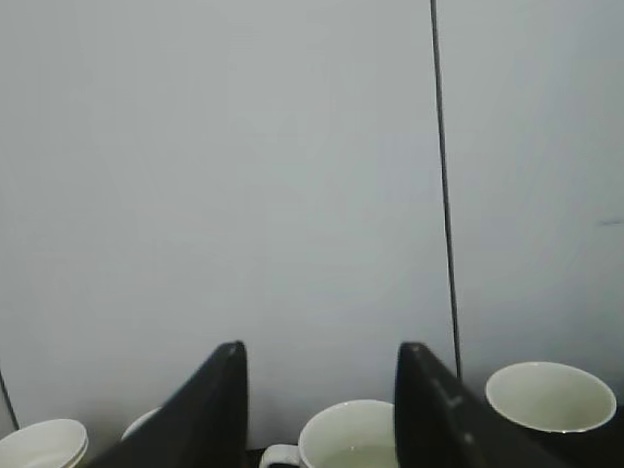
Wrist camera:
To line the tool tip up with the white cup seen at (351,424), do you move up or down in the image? down
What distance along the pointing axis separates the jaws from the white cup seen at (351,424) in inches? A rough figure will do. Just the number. 8
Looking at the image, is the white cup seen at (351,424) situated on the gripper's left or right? right
